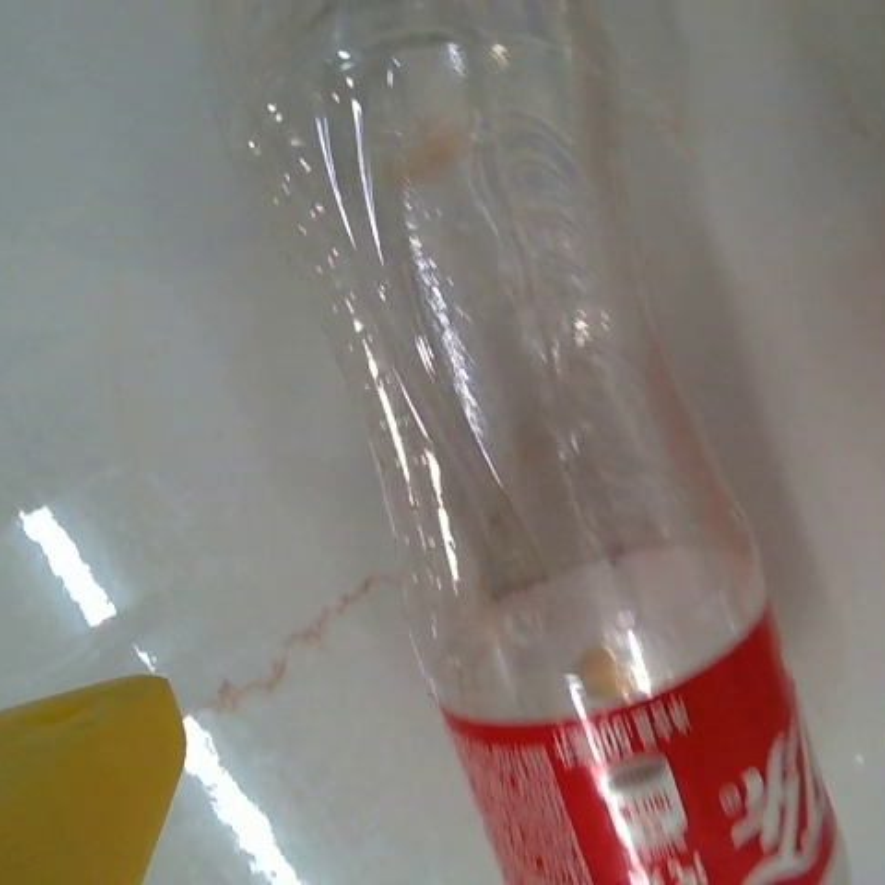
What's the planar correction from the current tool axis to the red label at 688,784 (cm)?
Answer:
2.1 to the right, 1.5 down
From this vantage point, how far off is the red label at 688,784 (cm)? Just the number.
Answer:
10.1
